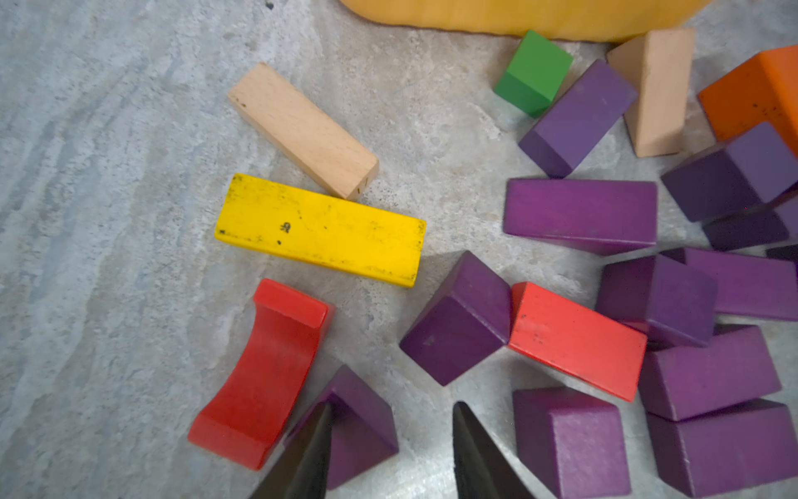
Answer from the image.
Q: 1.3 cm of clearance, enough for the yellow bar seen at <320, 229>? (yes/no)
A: no
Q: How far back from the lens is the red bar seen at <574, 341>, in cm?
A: ~12.4 cm
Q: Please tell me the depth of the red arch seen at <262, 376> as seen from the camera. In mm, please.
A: ~114 mm
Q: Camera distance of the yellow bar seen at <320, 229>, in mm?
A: ~123 mm
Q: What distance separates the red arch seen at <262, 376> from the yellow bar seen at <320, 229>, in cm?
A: ~6.1 cm
